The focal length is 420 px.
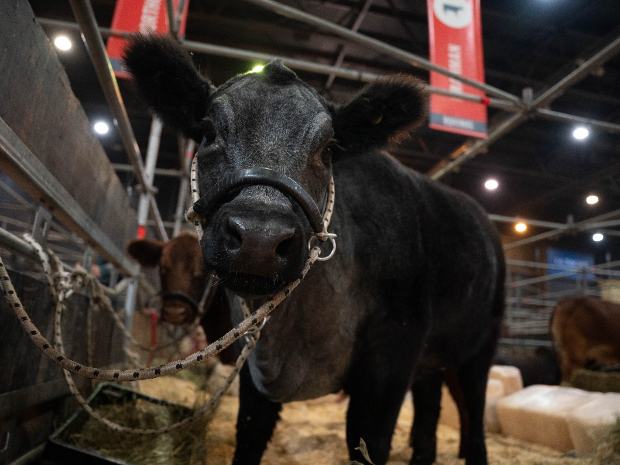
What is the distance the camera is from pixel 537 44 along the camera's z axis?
971 cm

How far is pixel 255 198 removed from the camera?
136 centimetres

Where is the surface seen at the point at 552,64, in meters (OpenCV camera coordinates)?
(6.01, -4.18, 10.39)

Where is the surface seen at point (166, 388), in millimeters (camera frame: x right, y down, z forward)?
(-1572, 1712, 4558)

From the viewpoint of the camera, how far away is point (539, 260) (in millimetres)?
18363

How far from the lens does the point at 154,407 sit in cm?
295

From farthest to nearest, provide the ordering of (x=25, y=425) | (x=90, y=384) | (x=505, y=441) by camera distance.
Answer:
(x=505, y=441) → (x=90, y=384) → (x=25, y=425)

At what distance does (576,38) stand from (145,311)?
10.5m

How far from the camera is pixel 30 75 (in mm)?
1724

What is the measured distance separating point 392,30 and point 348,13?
1.24m

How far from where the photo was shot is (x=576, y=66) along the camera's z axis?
8.59m

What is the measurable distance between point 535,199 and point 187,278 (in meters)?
17.3

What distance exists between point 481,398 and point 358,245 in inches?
78.6

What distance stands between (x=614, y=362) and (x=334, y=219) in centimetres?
776

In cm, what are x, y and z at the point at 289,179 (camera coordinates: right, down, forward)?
(-7, -18, 145)

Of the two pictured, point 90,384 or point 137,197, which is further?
point 137,197

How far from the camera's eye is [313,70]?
3422 mm

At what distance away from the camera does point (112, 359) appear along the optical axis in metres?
3.53

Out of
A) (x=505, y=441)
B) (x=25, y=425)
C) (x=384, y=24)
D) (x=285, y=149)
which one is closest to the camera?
(x=285, y=149)

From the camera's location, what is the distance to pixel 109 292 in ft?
11.1

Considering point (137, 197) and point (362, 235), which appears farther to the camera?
point (137, 197)

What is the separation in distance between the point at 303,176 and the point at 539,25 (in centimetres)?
1002

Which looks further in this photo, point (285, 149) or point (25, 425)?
point (25, 425)
